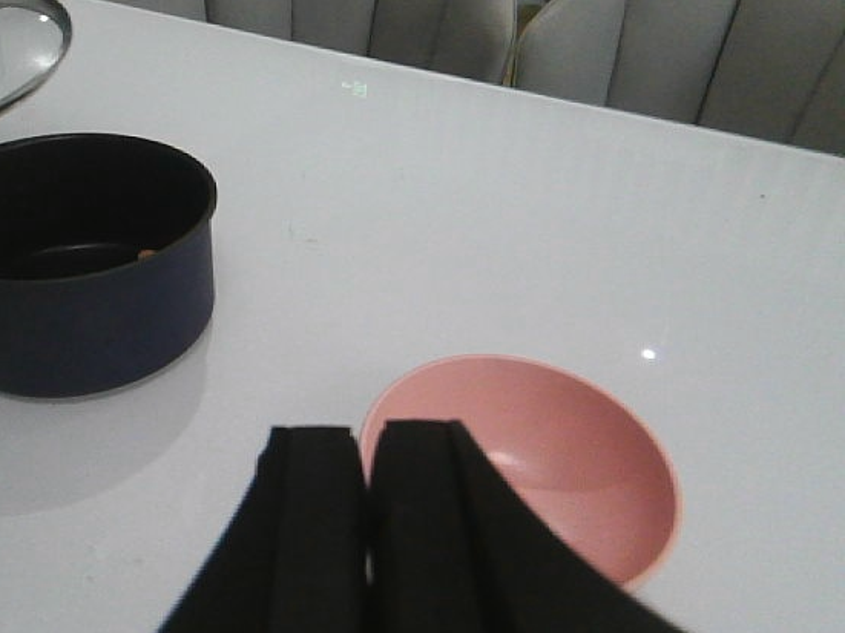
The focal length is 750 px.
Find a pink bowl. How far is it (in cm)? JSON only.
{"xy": [571, 449], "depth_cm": 36.9}
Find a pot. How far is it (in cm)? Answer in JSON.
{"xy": [55, 250], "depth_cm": 52.5}
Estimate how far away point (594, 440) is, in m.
0.36
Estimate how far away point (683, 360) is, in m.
0.48
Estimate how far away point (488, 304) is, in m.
0.52
